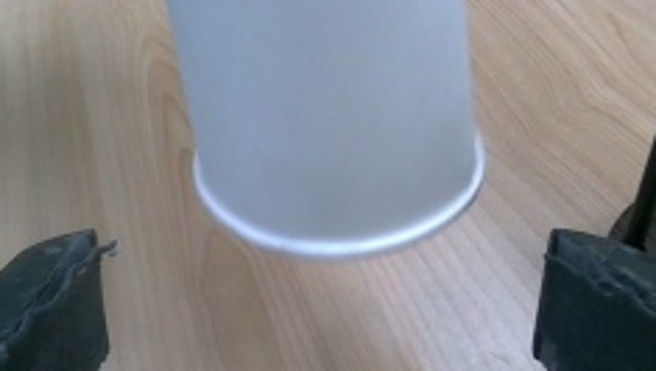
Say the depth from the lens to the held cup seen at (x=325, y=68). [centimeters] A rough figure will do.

About 12 centimeters

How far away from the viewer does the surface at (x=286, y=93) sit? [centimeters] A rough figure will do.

About 12 centimeters

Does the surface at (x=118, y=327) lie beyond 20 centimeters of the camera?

Yes

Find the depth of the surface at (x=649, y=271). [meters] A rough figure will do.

About 0.08 meters

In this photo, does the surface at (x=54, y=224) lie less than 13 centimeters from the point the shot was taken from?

No

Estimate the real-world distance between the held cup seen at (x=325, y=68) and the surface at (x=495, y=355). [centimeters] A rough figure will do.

About 14 centimeters

